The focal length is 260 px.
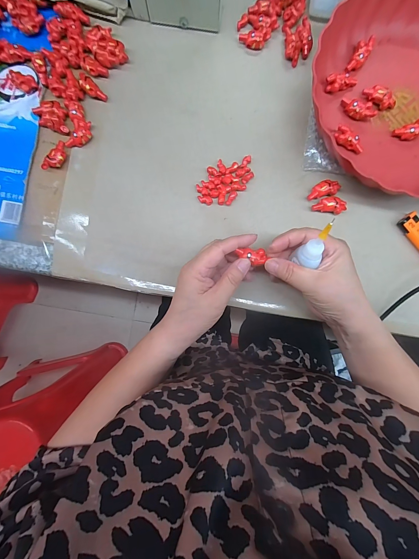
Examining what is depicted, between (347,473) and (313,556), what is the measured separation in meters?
0.049

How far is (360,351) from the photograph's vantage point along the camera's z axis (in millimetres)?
271

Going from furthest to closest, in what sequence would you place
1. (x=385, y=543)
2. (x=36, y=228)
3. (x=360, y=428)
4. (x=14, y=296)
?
(x=14, y=296), (x=36, y=228), (x=360, y=428), (x=385, y=543)

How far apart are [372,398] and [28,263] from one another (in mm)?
394

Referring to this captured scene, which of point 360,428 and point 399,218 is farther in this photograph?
point 399,218

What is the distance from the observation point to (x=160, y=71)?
32.6cm

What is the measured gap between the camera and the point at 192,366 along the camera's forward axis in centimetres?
41.7

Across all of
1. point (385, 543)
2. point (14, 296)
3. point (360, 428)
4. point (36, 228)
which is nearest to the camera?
point (385, 543)

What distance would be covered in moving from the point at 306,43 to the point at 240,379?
40.9 cm

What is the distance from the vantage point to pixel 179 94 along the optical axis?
0.324 metres

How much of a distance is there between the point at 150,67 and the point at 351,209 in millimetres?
306

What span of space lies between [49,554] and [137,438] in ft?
0.225

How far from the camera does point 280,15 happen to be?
0.330 m

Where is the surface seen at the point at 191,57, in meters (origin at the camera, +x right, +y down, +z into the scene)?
(-0.022, -0.277, 0.327)

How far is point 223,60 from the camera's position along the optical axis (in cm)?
32.7

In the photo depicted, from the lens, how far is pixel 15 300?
975 millimetres

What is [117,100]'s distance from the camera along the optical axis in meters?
0.324

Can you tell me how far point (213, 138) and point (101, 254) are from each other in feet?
0.657

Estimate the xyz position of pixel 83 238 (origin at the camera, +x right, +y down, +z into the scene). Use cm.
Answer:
(-15.2, -4.8, 31.1)

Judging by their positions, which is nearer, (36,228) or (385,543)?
(385,543)

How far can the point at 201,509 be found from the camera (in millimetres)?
133

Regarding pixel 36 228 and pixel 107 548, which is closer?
pixel 107 548

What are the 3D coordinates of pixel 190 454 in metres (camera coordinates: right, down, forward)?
(-0.013, 0.122, 0.174)
